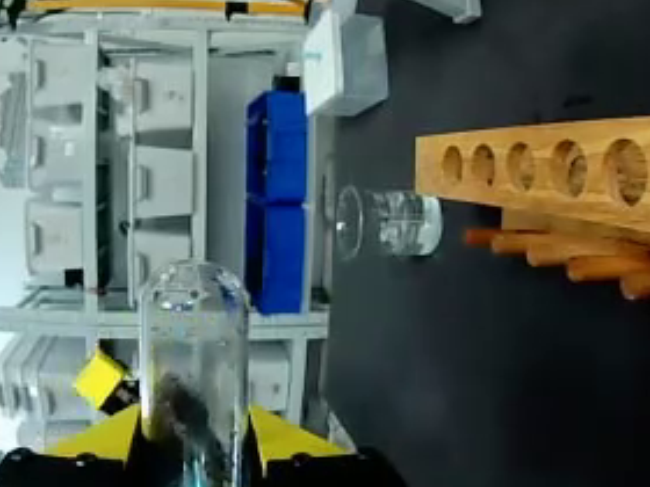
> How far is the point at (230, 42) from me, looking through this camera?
208 centimetres or so.
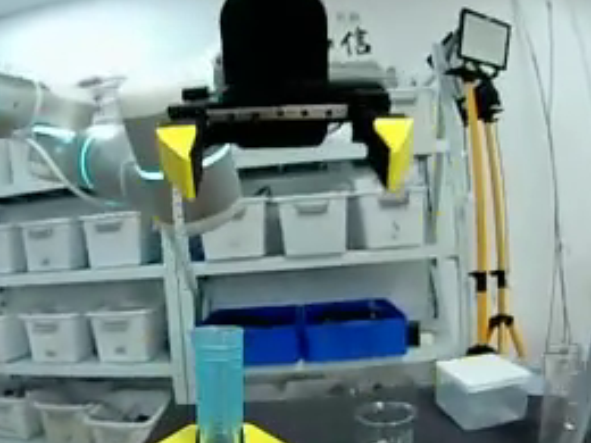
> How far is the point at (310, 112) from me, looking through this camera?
30 centimetres or so.
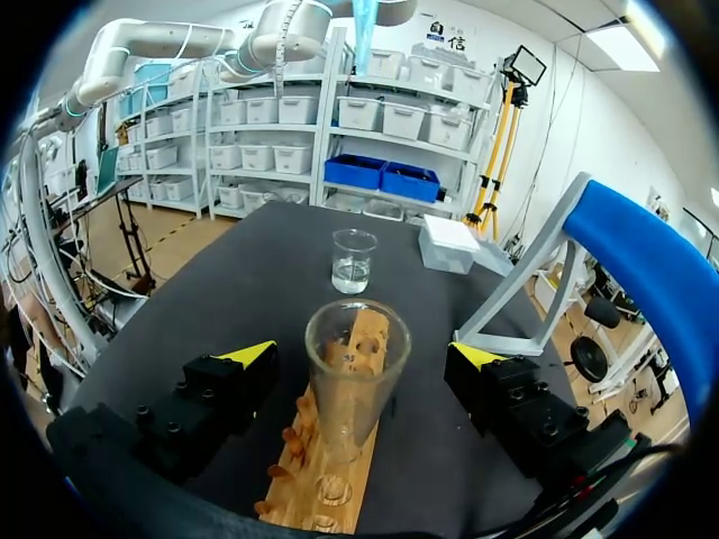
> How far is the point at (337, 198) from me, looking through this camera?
209 centimetres or so.
